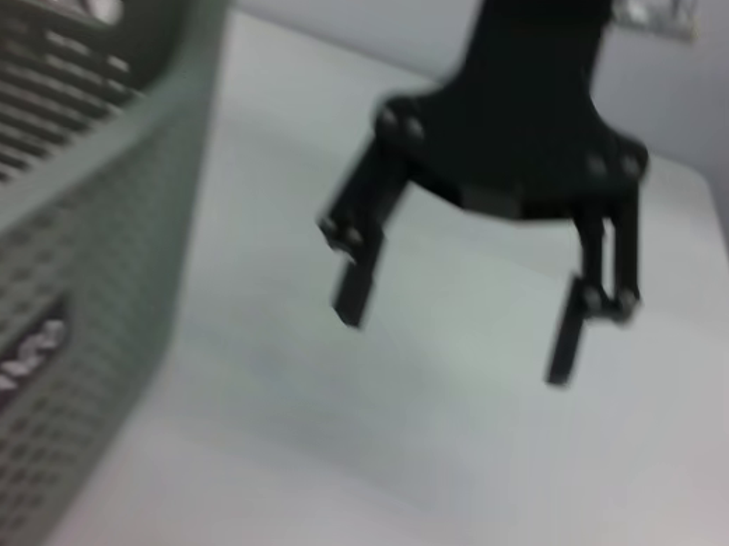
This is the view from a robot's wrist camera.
**What depth would a depth sensor at the camera report for the surface at x=267, y=405? A rough figure will do.**
0.39 metres.

**Is the surface at x=104, y=109 less than 0.2 metres away from where the picture was taken?**
Nope.

**The surface at x=170, y=401 and the surface at x=505, y=241: distance? A rough figure will do.**
0.30 metres.

**I'm trying to figure out if the surface at x=505, y=241 or the surface at x=170, y=401 is closer to the camera. Which?**
The surface at x=170, y=401.

**Estimate the camera's range to the surface at x=710, y=24. A rough figure will do.**
0.78 metres.

